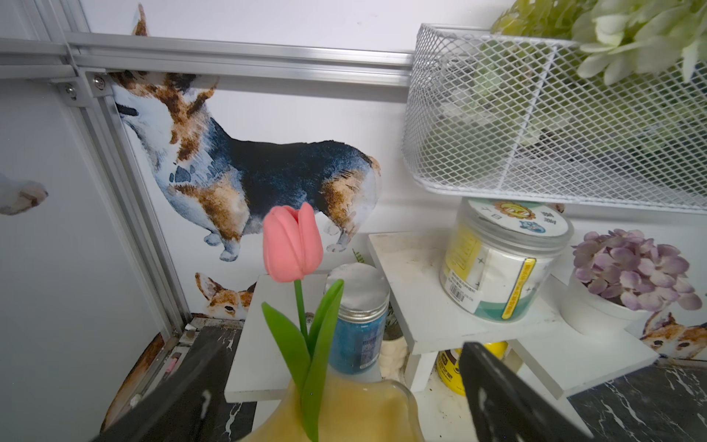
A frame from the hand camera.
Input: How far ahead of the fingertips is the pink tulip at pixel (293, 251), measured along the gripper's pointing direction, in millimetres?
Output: ~58 millimetres
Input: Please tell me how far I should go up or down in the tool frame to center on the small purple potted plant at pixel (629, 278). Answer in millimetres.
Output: down 79 millimetres
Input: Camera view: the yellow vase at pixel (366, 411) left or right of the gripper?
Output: right
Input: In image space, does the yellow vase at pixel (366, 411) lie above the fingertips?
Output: no
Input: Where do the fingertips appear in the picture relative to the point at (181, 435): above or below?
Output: above
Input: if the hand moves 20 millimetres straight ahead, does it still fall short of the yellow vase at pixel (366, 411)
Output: yes
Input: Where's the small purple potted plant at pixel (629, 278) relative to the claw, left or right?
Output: right
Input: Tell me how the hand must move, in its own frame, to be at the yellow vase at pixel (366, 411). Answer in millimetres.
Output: right 15 millimetres, down 108 millimetres and forward 36 millimetres
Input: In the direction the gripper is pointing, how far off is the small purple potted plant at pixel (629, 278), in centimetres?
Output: ~13.5 centimetres
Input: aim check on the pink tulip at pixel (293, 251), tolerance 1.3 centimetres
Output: no
